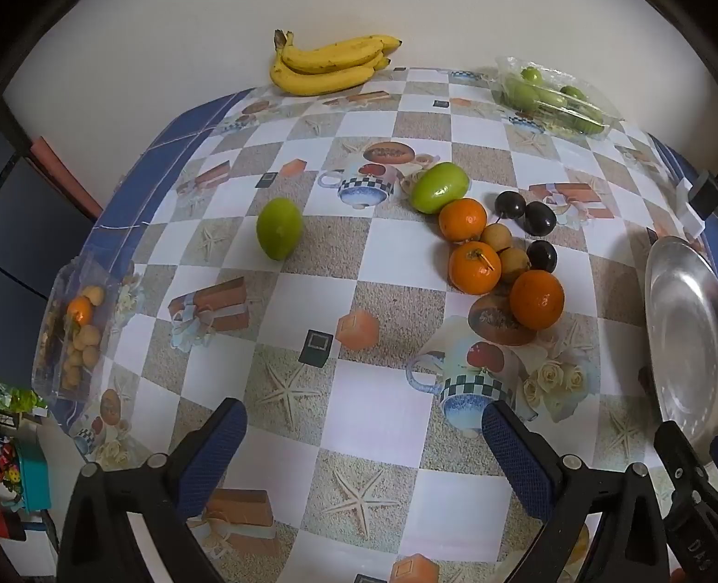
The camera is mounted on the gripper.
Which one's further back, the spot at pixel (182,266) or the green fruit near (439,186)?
the spot at pixel (182,266)

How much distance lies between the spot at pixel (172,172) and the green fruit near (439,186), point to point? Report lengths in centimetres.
41.2 cm

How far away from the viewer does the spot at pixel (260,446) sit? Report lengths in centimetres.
17.0 cm

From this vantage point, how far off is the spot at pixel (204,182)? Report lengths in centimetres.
31.6 cm

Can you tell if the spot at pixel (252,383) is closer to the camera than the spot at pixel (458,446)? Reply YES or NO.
NO

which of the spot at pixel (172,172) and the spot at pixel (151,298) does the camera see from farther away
the spot at pixel (172,172)

